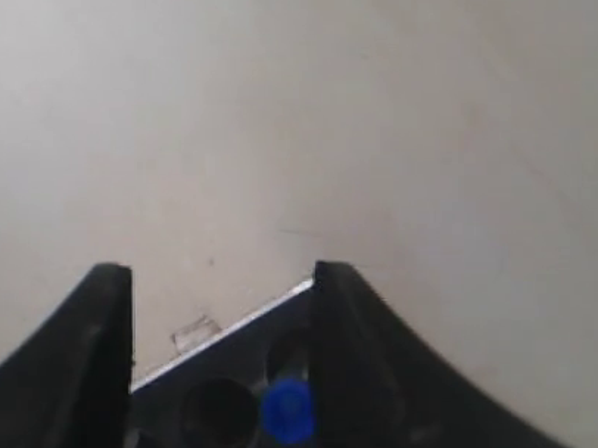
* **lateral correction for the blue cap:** right
